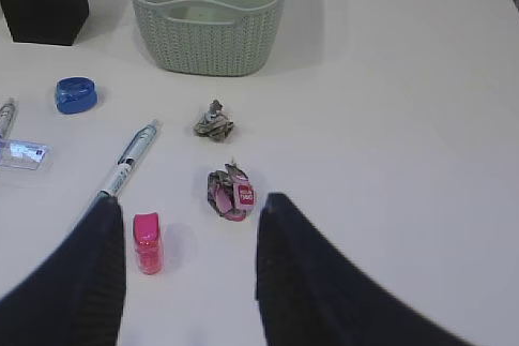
Right now, the pink pencil sharpener seen at 146,224 is 10.5 inches from the gripper tips.
